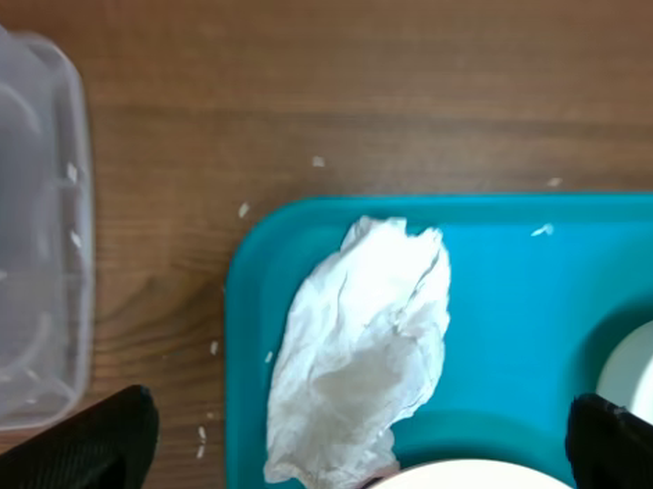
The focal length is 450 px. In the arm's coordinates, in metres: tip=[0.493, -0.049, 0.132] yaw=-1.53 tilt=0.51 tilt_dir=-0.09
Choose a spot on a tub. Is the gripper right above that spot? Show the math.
Tub: at (57, 209)
Where the gripper would land: (343, 333)
Error right in the picture ~ -0.145 m
Error up in the picture ~ 0.060 m
Picture right, in the arm's axes = (cos(yaw), sin(yaw)) = (cos(-1.53), sin(-1.53)) = (0.041, -0.999)
Picture up, in the arm's axes = (-sin(yaw), cos(yaw)) = (0.999, 0.041)
Move = error right * picture right + error up * picture up = -0.145 * (0.041, -0.999) + 0.060 * (0.999, 0.041) = (0.054, 0.147) m
New position = tip + move = (0.493, -0.049) + (0.054, 0.147) = (0.547, 0.098) m
Length of the move = sqrt(0.054**2 + 0.147**2) = 0.157 m
Lined up (within 0.02 m)? 0.157 >= 0.02, so no
